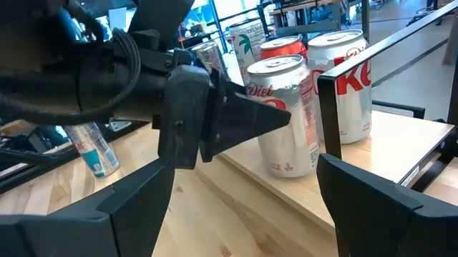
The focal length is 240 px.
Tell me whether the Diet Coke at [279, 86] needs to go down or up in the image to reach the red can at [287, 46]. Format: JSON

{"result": "up"}

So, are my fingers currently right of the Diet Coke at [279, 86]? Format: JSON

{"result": false}

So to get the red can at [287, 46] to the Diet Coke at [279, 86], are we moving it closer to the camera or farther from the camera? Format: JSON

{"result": "closer"}

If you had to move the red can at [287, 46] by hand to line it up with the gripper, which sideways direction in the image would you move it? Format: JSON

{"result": "left"}

